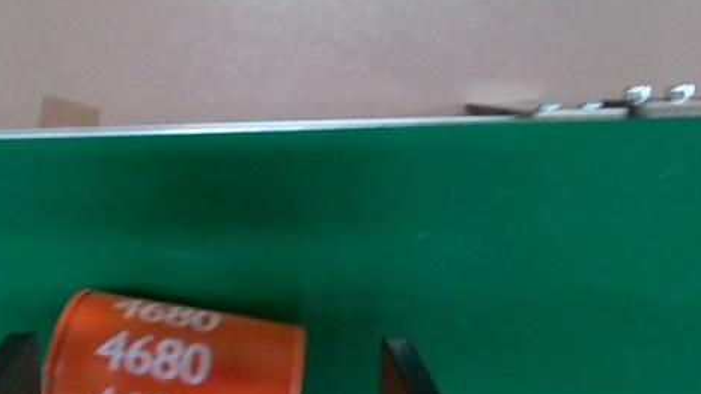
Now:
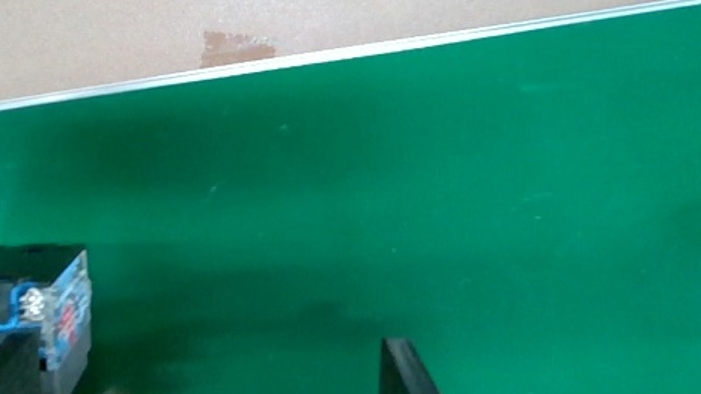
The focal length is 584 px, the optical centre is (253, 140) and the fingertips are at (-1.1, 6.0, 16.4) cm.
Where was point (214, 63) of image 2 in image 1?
[49, 124]
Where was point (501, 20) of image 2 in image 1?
[292, 117]
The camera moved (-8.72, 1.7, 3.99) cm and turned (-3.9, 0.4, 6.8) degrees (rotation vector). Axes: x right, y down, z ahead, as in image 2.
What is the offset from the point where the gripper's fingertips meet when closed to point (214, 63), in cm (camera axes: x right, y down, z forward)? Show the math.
Match in image 1: (49, 124)
Lens distortion: small
Corrected for the turn = (49, 124) rotated by (3.9, -0.4, -6.8) degrees = (41, 109)
Shift in x = 41 - 214 = -173 px
Pixels from centre = 41 - 253 = -212 px
Depth = (focal length * move right - pixels from centre * move ahead) / shift = (584 * (-8.72) - (-212) * 3.99) / (-173) = (-5092.48 - (-845.88)) / (-173) = -4246.6 / (-173) = 24.5 cm
Right of the camera = (x - centre x) * depth / focal length = (214 - 253) * 24.5 / 584 = -1.6 cm
Down from the camera = (y - centre y) * depth / focal length = (63 - 140) * 24.5 / 584 = -3.2 cm
Offset = (right, down, depth) - fingertips = (-1.6, -3.2, 24.5) - (-1.1, 6.0, 16.4) = (-0.5, -9.2, 8.1) cm
If I closed now, would that point be between the fingertips? no
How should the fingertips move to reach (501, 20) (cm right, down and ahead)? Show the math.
Match in image 1: (292, 117)
Lens distortion: small
Corrected for the turn = (292, 117) rotated by (3.9, -0.4, -6.8) degrees = (283, 73)
Shift in x = 283 - 501 = -218 px
Pixels from centre = 283 - 253 = 30 px
Depth = (focal length * move right - pixels from centre * move ahead) / shift = (584 * (-8.72) - 30 * 3.99) / (-218) = (-5092.48 - 119.7) / (-218) = -5212.18 / (-218) = 23.9 cm
Right of the camera = (x - centre x) * depth / focal length = (501 - 253) * 23.9 / 584 = 10.1 cm
Down from the camera = (y - centre y) * depth / focal length = (20 - 140) * 23.9 / 584 = -4.9 cm
Offset = (right, down, depth) - fingertips = (10.1, -4.9, 23.9) - (-1.1, 6.0, 16.4) = (11.2, -10.9, 7.5) cm
If I closed now, would that point be between the fingertips? no
